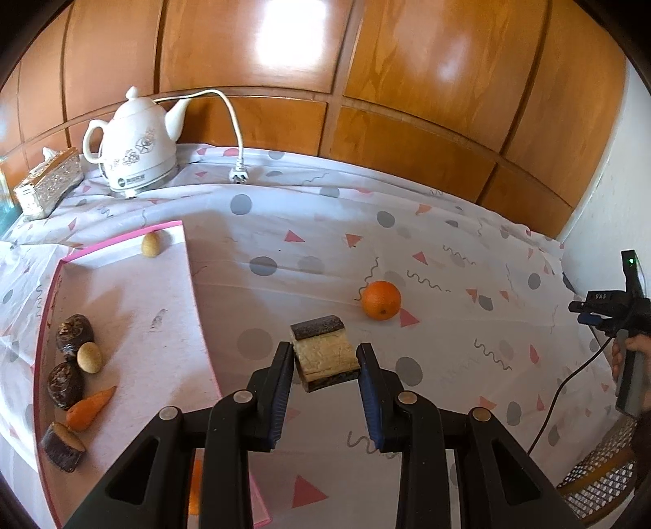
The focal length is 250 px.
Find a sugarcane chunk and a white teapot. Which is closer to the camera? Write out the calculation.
Sugarcane chunk: pixel (326, 360), depth ≈ 10.4 cm
White teapot: pixel (136, 156), depth ≈ 28.2 cm
Compare the depths: 10.4 < 28.2
Closer to the camera: sugarcane chunk
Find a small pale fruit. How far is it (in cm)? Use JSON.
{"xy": [150, 247], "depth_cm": 22.6}
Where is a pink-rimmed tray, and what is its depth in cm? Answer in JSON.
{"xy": [138, 304], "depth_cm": 19.7}
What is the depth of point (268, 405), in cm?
7.2
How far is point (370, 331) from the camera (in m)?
0.237
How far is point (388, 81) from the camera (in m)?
0.328
